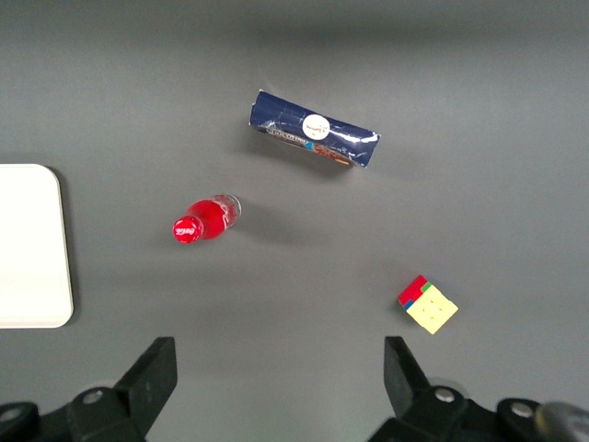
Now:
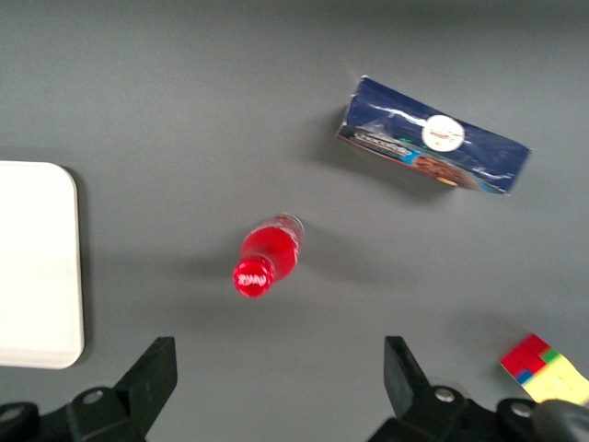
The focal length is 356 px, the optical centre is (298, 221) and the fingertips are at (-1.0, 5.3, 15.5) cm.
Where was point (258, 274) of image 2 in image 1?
[189, 227]
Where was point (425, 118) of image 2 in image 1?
[303, 117]
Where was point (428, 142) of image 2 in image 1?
[307, 133]
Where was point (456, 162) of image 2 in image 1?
[329, 146]
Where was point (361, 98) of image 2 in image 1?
[258, 105]
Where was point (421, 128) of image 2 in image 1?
[300, 124]
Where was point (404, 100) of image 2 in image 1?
[288, 105]
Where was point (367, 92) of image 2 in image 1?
[263, 101]
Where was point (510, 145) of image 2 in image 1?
[362, 132]
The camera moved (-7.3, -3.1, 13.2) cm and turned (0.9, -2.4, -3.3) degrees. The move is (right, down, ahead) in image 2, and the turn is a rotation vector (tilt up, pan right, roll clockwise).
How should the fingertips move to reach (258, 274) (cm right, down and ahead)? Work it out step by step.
Same point in image 1: (189, 227)
Lens distortion: small
Corrected for the turn = (189, 227) rotated by (-0.9, 2.4, 3.3) degrees = (205, 227)
Disparity in x = 205 − 258 = -53 px
Pixels from centre = 205 − 298 = -93 px
Depth = (focal length × move right − pixels from centre × move ahead) ÷ disparity = (356 × (-7.3) − (-93) × 13.2) ÷ (-53) = (-2598.8 − (-1227.6)) ÷ (-53) = -1371.2 ÷ (-53) = 25.9 cm
Right of the camera = (x − centre x) × depth ÷ focal length = (258 − 298) × 25.9 ÷ 356 = -2.9 cm
Down from the camera = (y − centre y) × depth ÷ focal length = (274 − 221) × 25.9 ÷ 356 = 3.9 cm
From the fingertips = (right, down, depth) − fingertips = (-2.9, 3.9, 25.9) − (-1.0, 5.3, 15.5) = (-1.9, -1.4, 10.4) cm
Would closing now pinch that exact spot? no
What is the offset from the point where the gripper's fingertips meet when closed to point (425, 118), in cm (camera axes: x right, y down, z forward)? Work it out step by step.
Same point in image 1: (303, 117)
Lens distortion: small
Corrected for the turn = (303, 117) rotated by (-0.9, 2.4, 3.3) degrees = (324, 124)
Disparity in x = 324 − 425 = -101 px
Pixels from centre = 324 − 298 = 26 px
Depth = (focal length × move right − pixels from centre × move ahead) ÷ disparity = (356 × (-7.3) − 26 × 13.2) ÷ (-101) = (-2598.8 − 343.2) ÷ (-101) = -2942 ÷ (-101) = 29.1 cm
Right of the camera = (x − centre x) × depth ÷ focal length = (425 − 298) × 29.1 ÷ 356 = 10.4 cm
Down from the camera = (y − centre y) × depth ÷ focal length = (118 − 221) × 29.1 ÷ 356 = -8.4 cm
From the fingertips = (right, down, depth) − fingertips = (10.4, -8.4, 29.1) − (-1.0, 5.3, 15.5) = (11.4, -13.7, 13.6) cm
Would closing now pinch that exact spot? no
